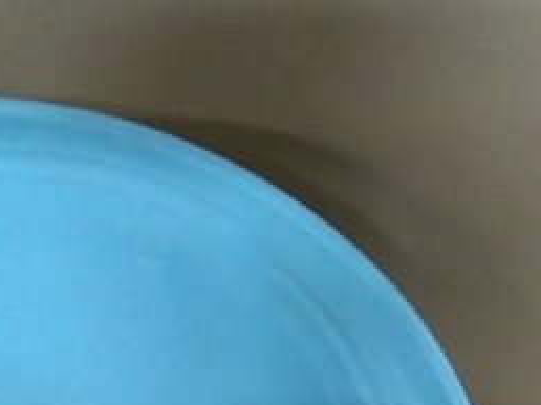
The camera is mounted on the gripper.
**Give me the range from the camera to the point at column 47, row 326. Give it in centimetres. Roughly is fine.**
17 centimetres

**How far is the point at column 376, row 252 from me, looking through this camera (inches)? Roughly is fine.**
7 inches

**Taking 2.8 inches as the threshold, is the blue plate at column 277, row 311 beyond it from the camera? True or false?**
true

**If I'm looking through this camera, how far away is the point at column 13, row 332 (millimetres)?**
170 millimetres

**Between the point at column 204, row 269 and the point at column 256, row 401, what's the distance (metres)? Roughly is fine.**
0.03 metres

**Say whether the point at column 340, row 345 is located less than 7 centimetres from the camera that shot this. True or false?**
false

